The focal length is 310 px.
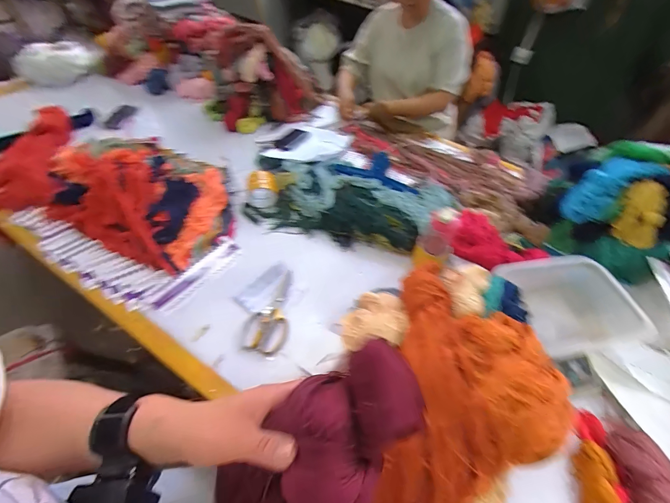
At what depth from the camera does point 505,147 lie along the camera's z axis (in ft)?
7.631

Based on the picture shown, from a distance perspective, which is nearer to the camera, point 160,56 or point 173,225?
point 173,225

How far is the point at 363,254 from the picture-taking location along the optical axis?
2.829 feet

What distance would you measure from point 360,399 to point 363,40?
1.468 m

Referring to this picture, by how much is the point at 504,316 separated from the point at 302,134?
3.204 ft

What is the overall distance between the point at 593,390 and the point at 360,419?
691 mm

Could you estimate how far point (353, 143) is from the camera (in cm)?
117.7

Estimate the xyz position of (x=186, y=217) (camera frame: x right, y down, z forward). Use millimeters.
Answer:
(-404, -93, 857)

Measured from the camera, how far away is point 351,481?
7.66 inches

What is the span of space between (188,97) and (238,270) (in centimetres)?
100.8

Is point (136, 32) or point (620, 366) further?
point (136, 32)

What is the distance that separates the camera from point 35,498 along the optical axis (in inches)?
8.31

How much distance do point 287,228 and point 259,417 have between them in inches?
27.98

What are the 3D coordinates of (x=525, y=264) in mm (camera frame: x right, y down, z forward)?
(435, 30, 703)

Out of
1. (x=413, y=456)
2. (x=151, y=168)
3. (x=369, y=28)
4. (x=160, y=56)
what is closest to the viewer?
(x=413, y=456)

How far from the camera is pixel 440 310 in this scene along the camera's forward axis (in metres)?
0.450

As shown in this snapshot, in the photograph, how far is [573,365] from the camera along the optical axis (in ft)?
2.205

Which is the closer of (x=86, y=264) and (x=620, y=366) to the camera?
(x=620, y=366)

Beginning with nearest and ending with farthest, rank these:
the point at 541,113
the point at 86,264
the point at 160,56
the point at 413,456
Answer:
the point at 413,456, the point at 86,264, the point at 160,56, the point at 541,113

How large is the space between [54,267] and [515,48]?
282.6 cm

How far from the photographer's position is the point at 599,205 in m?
0.801

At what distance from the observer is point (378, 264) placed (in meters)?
0.832

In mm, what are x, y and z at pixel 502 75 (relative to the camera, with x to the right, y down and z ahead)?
(1222, -1282, 2252)
